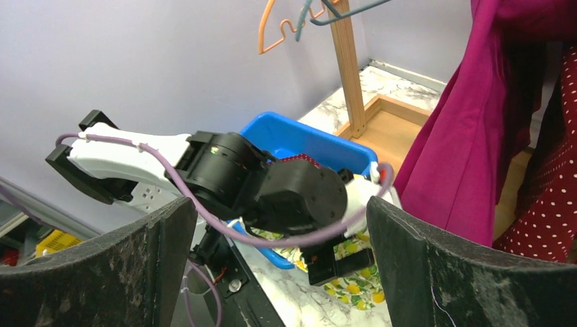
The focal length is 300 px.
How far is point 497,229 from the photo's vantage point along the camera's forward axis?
0.56 meters

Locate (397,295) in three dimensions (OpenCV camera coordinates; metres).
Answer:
(0.039, 0.047, 0.107)

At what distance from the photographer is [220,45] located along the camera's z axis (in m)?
0.75

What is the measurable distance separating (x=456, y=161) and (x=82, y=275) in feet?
1.06

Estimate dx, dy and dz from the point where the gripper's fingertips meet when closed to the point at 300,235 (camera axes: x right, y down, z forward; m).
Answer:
(0.016, 0.053, 0.155)

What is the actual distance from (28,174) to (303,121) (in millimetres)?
718

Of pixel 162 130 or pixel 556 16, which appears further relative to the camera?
pixel 162 130

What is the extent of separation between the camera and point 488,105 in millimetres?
284

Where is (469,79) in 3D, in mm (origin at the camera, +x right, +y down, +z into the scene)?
(167, -80, 273)

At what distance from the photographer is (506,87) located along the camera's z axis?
1.053 ft

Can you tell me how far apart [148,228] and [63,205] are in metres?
0.82

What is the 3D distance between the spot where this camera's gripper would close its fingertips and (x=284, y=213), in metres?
0.14

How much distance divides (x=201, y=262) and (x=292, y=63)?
0.62 meters

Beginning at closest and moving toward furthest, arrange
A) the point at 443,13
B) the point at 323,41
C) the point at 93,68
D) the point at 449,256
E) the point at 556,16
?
the point at 449,256, the point at 556,16, the point at 93,68, the point at 443,13, the point at 323,41

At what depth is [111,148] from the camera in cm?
35.2

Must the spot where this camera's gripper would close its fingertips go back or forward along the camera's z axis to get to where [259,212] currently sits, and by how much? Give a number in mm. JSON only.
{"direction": "forward", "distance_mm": 166}

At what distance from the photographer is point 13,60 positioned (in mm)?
549

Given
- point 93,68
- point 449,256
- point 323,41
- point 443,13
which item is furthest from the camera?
point 323,41

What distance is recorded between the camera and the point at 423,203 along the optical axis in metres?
0.35

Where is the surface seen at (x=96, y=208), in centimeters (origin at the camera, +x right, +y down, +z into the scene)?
(-51.6, 11.4, 78.1)

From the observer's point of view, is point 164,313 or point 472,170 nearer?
point 164,313

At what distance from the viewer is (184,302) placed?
69.8 cm

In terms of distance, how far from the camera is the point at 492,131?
11.86 inches

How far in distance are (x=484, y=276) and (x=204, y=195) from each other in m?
0.26

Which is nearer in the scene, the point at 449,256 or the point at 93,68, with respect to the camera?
the point at 449,256

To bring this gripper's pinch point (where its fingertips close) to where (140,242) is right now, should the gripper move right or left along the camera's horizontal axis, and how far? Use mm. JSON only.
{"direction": "left", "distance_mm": 44}

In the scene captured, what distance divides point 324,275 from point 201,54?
2.012 ft
